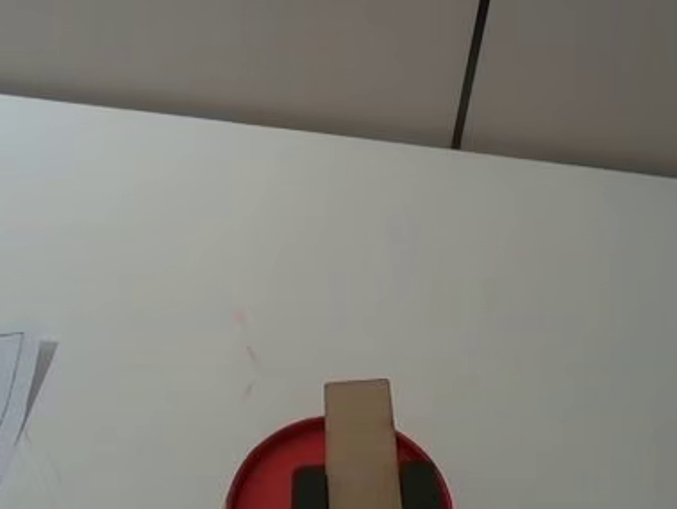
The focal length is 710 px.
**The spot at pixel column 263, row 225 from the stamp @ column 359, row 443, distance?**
137 mm

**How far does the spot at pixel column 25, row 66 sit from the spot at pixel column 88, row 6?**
49 mm

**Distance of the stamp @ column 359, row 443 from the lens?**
168 mm

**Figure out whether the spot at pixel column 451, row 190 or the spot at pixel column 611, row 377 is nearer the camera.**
The spot at pixel column 611, row 377

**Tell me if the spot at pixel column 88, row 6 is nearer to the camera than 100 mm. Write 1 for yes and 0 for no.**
0

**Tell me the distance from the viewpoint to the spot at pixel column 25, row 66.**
341 mm

